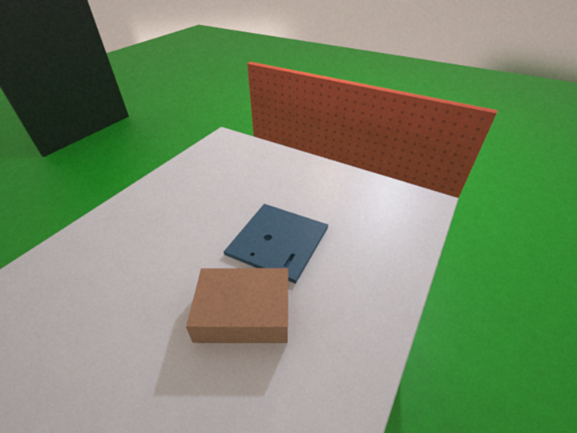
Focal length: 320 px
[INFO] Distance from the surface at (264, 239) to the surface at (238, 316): 20.1 cm
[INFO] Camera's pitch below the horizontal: 43°
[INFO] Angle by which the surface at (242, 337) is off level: 90°
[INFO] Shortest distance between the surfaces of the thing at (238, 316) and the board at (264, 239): 0.9 cm
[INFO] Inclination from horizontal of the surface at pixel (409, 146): 90°
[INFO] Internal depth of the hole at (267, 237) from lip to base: 0.8 cm
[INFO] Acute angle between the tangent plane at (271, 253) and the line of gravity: 90°
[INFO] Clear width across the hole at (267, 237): 1.7 cm
